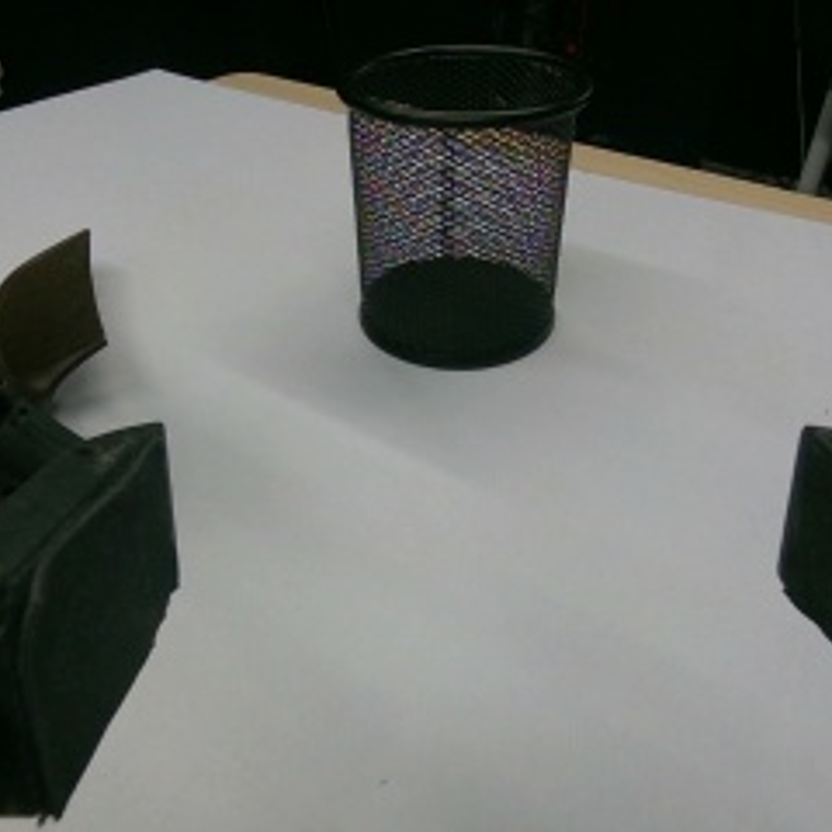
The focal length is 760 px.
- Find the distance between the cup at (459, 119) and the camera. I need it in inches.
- About 9 inches.
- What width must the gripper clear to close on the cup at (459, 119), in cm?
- About 8 centimetres.
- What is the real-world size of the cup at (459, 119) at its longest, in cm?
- About 13 centimetres.
